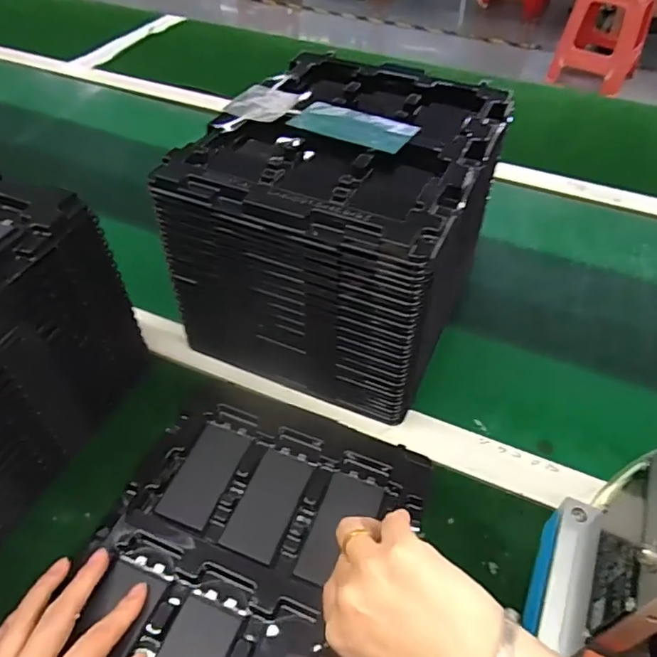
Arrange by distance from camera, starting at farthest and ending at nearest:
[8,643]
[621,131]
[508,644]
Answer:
[621,131], [8,643], [508,644]

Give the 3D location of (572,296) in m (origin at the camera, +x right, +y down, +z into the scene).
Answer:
(0.263, -0.034, 0.579)

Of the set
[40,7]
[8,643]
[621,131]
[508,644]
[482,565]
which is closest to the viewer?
[508,644]

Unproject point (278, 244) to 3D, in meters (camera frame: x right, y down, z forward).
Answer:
(-0.036, -0.059, 0.381)

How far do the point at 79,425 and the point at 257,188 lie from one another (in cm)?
24.1

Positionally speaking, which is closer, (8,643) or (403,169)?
(8,643)

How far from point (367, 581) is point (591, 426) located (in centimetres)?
28.8

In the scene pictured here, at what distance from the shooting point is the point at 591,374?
493mm

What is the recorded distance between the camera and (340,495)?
16.39 inches

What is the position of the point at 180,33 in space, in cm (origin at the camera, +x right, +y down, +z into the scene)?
(-29.3, -58.2, 106.1)

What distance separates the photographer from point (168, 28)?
108.1cm

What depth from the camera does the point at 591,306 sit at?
56.6 cm

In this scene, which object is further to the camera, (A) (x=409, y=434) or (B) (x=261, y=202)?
(A) (x=409, y=434)

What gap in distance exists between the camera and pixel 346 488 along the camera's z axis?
16.57 inches

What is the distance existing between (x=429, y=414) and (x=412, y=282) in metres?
0.165

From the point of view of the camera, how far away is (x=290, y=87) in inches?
20.03

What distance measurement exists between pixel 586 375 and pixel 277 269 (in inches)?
11.97

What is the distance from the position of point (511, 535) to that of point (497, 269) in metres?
0.314

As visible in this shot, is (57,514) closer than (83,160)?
Yes

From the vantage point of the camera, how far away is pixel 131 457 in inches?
17.28

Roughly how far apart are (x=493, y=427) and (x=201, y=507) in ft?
0.841

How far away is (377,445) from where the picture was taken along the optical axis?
1.449 feet

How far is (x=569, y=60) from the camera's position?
2.438 m
